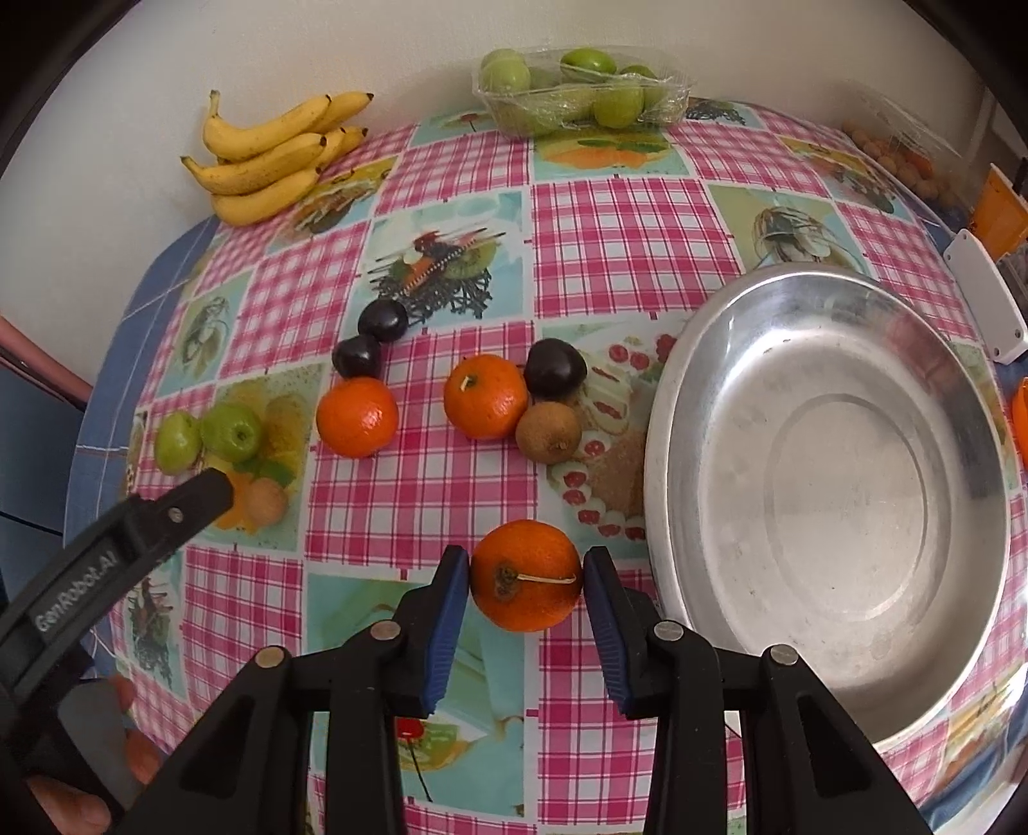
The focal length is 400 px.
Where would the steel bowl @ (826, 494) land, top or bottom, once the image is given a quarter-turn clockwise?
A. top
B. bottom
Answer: B. bottom
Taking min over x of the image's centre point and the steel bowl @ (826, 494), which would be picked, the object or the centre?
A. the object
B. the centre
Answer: B. the centre
